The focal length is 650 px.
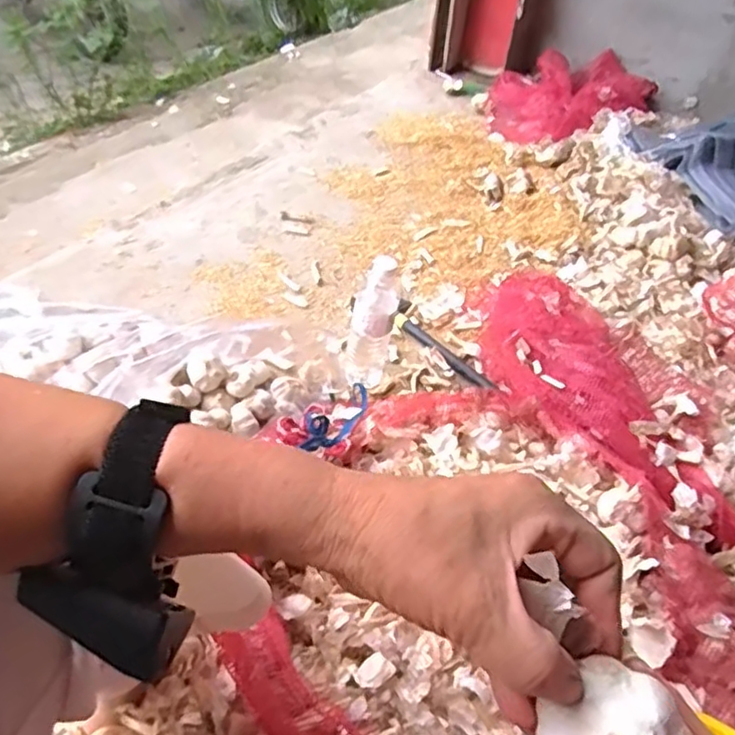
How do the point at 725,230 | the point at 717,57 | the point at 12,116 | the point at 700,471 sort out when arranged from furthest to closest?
the point at 12,116
the point at 717,57
the point at 725,230
the point at 700,471

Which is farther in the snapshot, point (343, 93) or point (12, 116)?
point (12, 116)

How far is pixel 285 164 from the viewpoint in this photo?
1.404 meters

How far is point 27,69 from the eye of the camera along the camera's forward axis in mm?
2099

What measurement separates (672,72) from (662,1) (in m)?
0.163

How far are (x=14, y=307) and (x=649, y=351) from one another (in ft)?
3.287

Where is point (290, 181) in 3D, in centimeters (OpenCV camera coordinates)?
(-16.3, -39.3, 136.1)

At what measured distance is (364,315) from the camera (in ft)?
3.042

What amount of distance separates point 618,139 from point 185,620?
1419mm

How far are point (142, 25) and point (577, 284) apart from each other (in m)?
1.882

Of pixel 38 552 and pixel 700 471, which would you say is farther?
pixel 700 471

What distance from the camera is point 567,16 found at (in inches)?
66.22

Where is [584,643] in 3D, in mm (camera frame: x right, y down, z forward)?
(87, 111, 259)

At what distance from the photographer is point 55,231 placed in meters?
1.312

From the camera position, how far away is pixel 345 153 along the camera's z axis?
146.4 centimetres

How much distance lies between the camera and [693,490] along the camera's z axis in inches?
32.13

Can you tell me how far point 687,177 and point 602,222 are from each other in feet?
0.643

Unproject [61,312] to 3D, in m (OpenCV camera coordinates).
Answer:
(-0.460, -0.083, 0.968)

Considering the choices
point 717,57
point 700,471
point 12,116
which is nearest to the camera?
point 700,471

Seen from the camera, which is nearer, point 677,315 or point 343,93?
point 677,315

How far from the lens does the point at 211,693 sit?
592 mm

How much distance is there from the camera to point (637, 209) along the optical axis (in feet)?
4.232

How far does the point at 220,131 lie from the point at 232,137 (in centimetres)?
3.8
